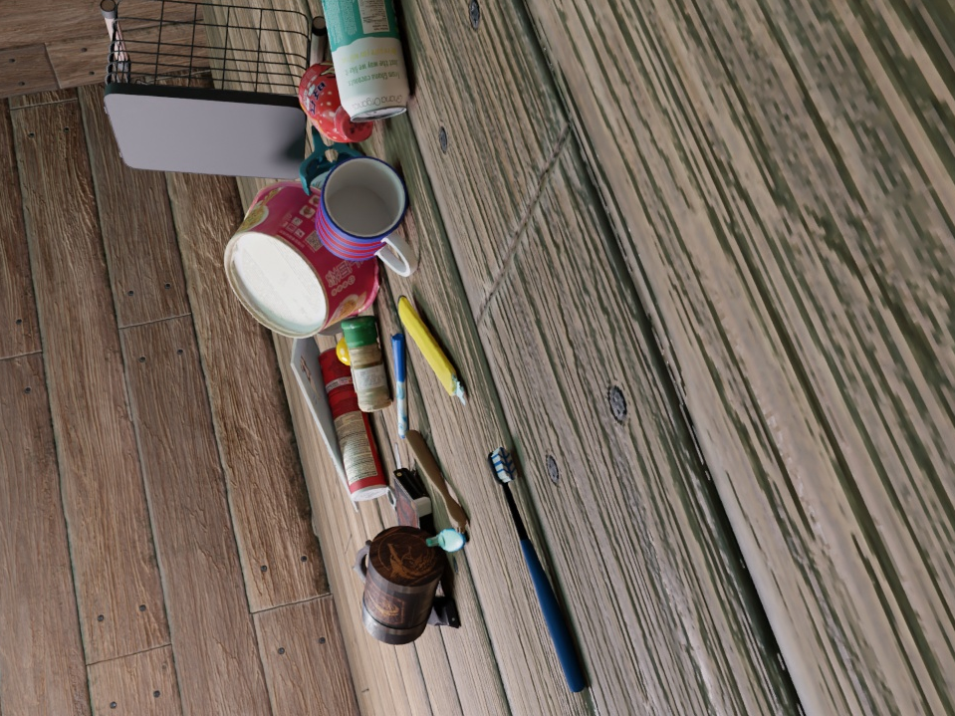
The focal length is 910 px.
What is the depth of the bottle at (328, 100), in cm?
85.1
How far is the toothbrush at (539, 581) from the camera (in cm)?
61.7
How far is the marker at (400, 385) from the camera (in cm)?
97.6
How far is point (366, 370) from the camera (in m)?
1.050
